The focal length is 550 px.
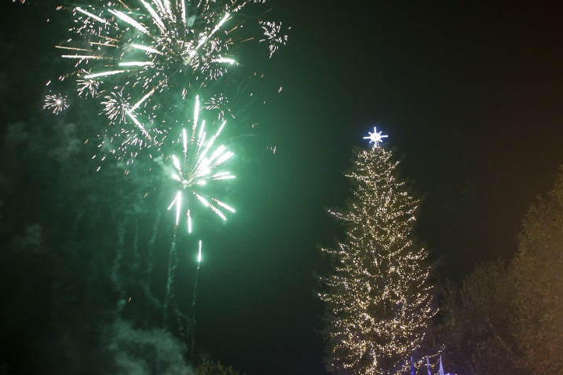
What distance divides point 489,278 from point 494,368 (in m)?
4.81

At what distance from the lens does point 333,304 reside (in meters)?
29.0

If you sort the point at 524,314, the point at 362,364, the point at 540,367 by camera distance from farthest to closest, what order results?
the point at 362,364, the point at 524,314, the point at 540,367

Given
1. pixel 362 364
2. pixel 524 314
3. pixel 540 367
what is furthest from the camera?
pixel 362 364

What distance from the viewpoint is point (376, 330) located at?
2677cm

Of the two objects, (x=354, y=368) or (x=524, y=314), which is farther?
(x=354, y=368)

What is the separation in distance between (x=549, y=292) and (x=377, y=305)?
1135 centimetres

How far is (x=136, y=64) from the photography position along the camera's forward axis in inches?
690

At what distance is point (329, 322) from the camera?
97.3 feet

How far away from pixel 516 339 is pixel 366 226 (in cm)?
938

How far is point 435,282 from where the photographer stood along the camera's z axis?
2886 centimetres

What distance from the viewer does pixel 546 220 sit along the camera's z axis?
18.5m

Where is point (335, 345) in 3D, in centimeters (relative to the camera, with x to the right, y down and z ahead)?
(284, 814, 2814)

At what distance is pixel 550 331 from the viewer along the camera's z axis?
16971 mm

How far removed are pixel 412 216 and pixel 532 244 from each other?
10.1m

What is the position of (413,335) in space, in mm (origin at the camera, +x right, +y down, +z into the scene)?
(6589, 7345, 26521)

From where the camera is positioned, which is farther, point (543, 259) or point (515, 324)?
point (515, 324)

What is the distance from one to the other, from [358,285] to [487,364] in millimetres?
7407

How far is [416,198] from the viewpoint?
97.0 feet

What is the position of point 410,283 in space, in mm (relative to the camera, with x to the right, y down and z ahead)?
(6714, 4970, 27673)

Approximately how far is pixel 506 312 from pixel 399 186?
8.57 m

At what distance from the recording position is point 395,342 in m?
26.6
